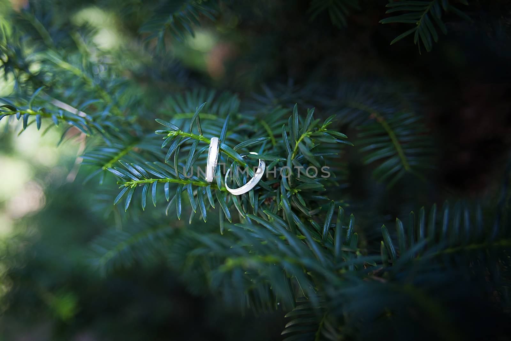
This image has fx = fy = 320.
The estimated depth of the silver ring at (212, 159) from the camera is 5in.
